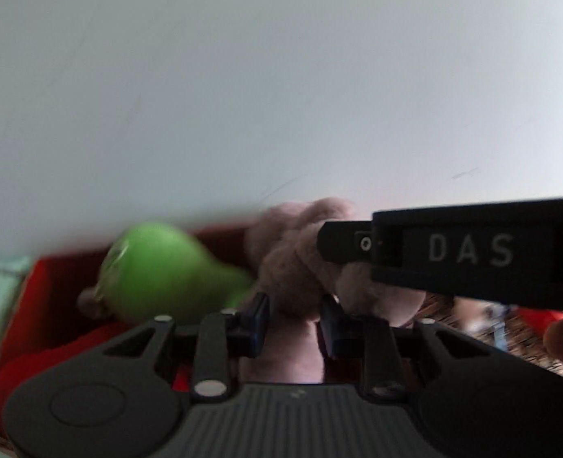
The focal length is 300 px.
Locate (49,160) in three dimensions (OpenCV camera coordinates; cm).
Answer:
(-20.0, -5.8, 19.9)

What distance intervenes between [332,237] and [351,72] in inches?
5.94

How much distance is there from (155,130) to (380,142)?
0.589 ft

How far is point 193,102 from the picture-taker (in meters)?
0.200

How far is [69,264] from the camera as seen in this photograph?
241 millimetres

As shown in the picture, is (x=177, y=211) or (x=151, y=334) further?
(x=177, y=211)

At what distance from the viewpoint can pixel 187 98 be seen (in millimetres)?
198

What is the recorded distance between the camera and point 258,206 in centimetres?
25.3

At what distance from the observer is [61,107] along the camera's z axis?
0.179 m

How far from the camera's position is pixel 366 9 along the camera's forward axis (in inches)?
6.84

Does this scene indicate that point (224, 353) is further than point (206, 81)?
No

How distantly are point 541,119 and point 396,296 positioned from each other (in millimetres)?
318

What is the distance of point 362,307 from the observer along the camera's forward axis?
10.4 centimetres

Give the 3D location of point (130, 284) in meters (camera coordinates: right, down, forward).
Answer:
(-0.096, 0.035, 0.173)

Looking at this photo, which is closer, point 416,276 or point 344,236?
point 416,276

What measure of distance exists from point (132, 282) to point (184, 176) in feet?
0.312

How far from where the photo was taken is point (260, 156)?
23.0cm
